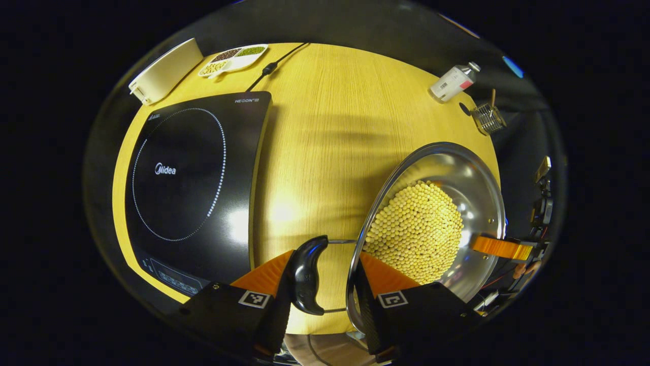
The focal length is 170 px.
Does the yellow wooden tabletop at x=325, y=127 lie farther from the camera than the spot at pixel x=189, y=186?
a) No b) Yes
-> b
Which of these is closer to the viewer: the spot at pixel x=409, y=254 or the black induction cooktop at x=193, y=178?
a) the black induction cooktop at x=193, y=178 b) the spot at pixel x=409, y=254
-> a
Tell me the distance from the viewpoint to the spot at pixel x=336, y=97.
a) 13 centimeters b) 77 centimeters c) 43 centimeters d) 24 centimeters
-> d
